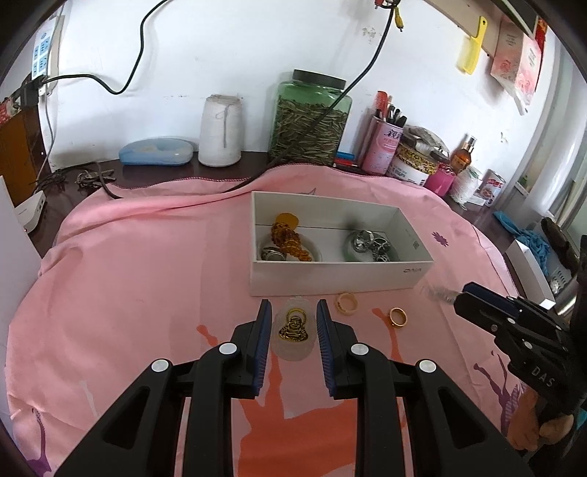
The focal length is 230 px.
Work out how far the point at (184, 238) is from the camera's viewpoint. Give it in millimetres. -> around 220 millimetres
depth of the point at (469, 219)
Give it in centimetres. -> around 42.9 centimetres
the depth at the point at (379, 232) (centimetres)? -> around 29.2 centimetres
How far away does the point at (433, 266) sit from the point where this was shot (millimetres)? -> around 269 millimetres
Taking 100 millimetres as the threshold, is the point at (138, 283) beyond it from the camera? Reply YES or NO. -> YES
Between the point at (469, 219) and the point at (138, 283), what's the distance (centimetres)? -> around 63.9 centimetres
